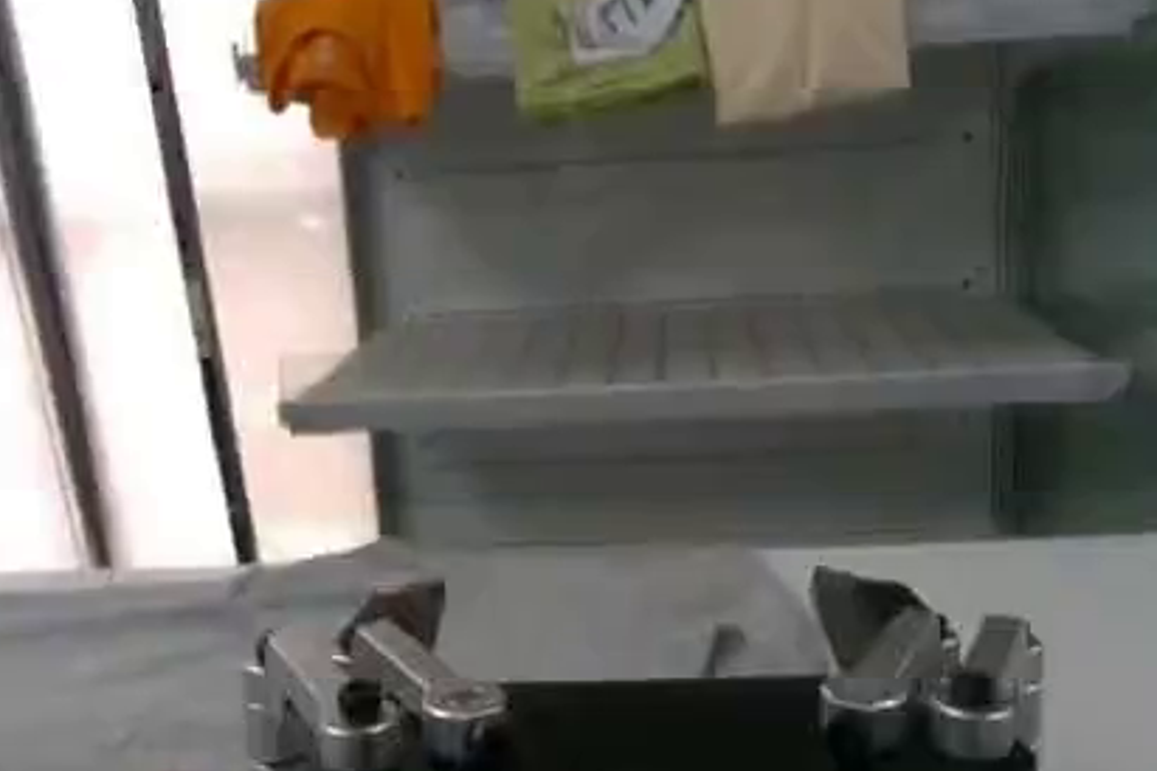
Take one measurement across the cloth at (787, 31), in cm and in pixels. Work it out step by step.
Real size ≈ 18.9 cm
Edges: (708, 43), (906, 14)
Size in the image = √((906 - 708)² + (43 - 14)²) = 200 px
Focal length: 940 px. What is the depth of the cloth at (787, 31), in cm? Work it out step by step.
Distance = focal length × real size / size in the image = 940 × 18.9 / 200 = 88.8 cm
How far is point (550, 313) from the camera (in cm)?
133.9
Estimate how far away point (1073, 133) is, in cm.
108.1
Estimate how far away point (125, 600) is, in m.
0.464
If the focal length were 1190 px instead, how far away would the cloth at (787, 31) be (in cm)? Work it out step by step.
Distance = focal length × real size / size in the image = 1190 × 18.9 / 200 = 112.5 cm
